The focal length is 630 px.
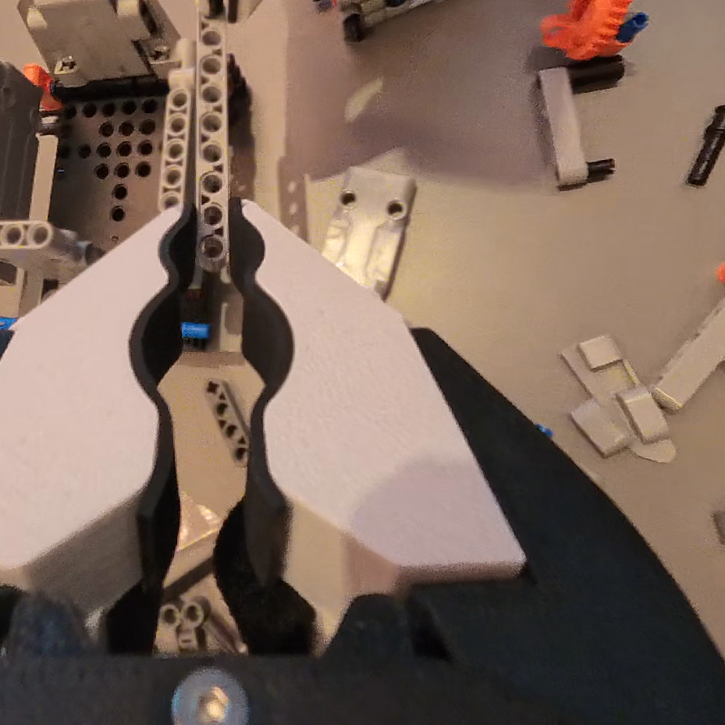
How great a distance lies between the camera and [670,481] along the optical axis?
21.2 cm

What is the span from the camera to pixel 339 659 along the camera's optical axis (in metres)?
0.06

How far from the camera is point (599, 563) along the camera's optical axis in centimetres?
7.4

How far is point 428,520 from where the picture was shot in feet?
0.24

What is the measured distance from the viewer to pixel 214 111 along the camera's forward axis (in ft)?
0.46

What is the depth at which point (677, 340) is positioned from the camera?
8.42 inches

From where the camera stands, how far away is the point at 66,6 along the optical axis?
0.523ft

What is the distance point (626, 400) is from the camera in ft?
0.68

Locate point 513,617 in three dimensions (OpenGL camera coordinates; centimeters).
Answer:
(1.2, -2.3, -6.8)

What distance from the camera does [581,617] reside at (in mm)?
69
